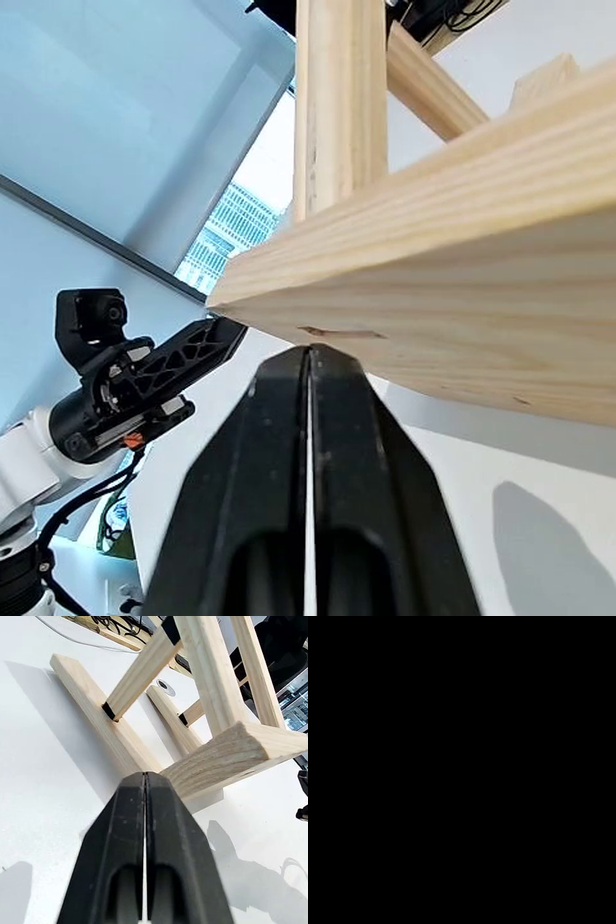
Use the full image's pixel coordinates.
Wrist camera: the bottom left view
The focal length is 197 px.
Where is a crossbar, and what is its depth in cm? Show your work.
Position in the image: (137, 675)
Opposite edges: (134, 660), (156, 677)
Span in pixels = sqrt((156 - 134)^2 + (677 - 660)^2) = 28 px
Actual span ≈ 3.0 cm
Distance from the camera = focal length * actual span / span in pixels = 197 * 3.0 / 28 = 21.1 cm
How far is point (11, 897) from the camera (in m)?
0.12
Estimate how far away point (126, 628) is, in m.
0.62
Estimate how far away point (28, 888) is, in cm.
12.9
